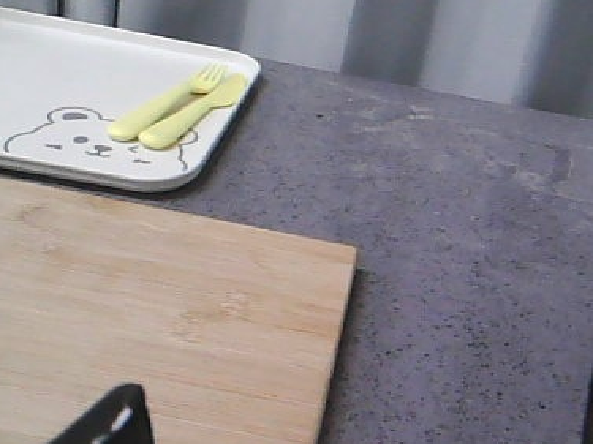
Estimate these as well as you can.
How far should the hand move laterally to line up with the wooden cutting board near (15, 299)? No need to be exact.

16cm to the left

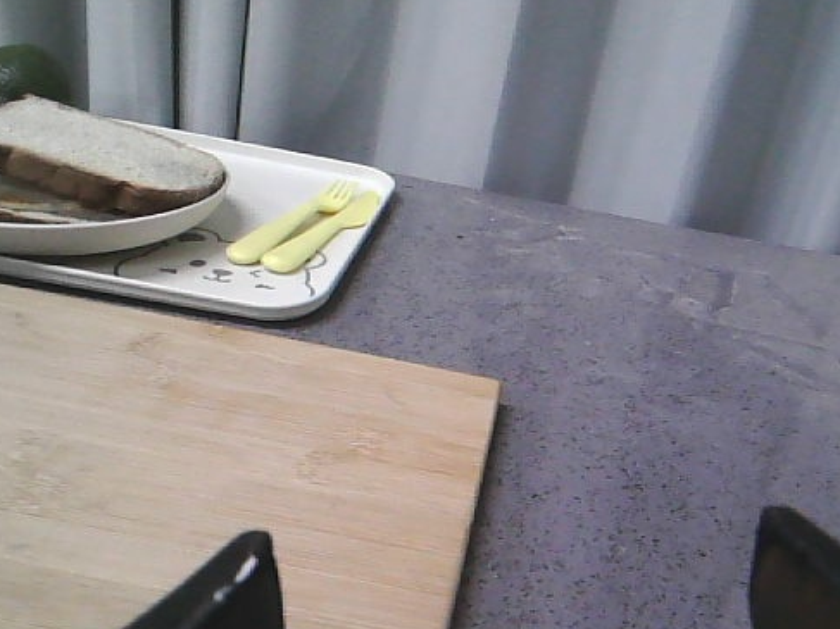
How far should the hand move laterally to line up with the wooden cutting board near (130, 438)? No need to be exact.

16cm to the left

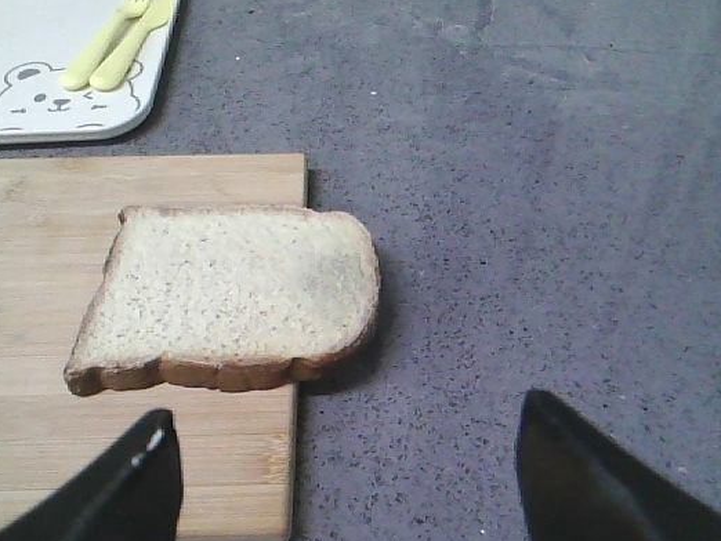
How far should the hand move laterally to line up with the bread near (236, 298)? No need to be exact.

5cm to the left

